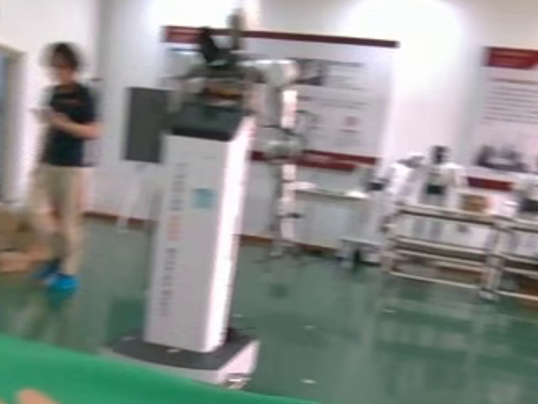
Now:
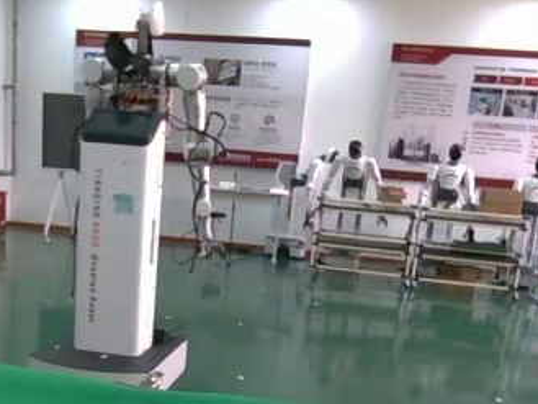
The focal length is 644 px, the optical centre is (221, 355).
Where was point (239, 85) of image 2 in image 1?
[323, 85]
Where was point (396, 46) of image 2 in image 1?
[490, 50]
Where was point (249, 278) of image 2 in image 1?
[320, 281]
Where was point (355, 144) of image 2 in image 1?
[439, 150]
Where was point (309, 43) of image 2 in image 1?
[398, 44]
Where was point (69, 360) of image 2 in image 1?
[138, 352]
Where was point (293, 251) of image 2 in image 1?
[367, 255]
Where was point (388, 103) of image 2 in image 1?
[477, 109]
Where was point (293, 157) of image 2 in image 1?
[373, 161]
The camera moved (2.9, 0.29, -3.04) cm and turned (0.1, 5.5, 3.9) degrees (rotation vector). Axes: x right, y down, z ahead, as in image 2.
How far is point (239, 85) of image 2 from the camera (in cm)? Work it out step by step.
Same point in image 1: (323, 85)
Lens distortion: small
With the camera's turn undone = (323, 85) rotated by (-0.1, -5.5, -3.9) degrees = (242, 85)
Disparity in x = 242 - 239 = 3 px, too small to triangulate
Depth ≈ 631.2 cm
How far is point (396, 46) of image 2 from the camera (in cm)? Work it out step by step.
Same point in image 1: (490, 50)
Lens distortion: small
With the camera's turn undone = (490, 50) rotated by (-0.1, -5.5, -3.9) degrees = (400, 46)
Disparity in x = 400 - 396 = 4 px, too small to triangulate
Depth ≈ 606.7 cm
